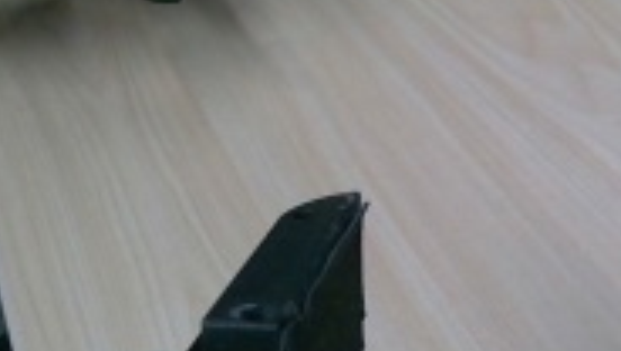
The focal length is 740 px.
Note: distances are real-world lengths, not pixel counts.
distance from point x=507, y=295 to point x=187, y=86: 19.6 cm
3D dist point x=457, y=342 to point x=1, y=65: 30.6 cm
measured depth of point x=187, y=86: 37.1 cm
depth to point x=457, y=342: 24.1 cm
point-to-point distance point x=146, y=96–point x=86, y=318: 11.7 cm
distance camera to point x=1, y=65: 43.5 cm
